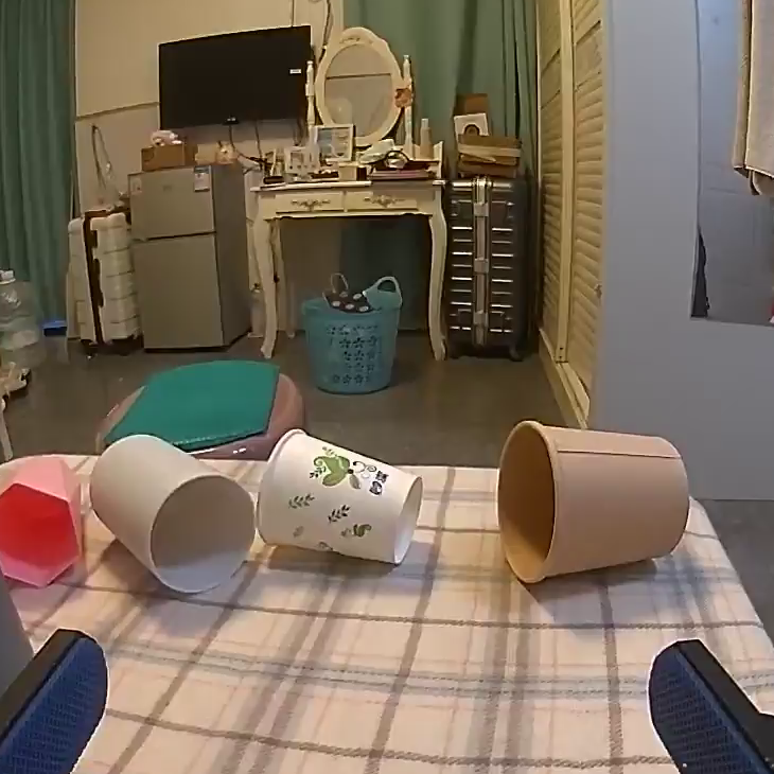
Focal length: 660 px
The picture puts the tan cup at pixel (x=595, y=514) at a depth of 325 millimetres.
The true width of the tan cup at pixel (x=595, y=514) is 75 millimetres.
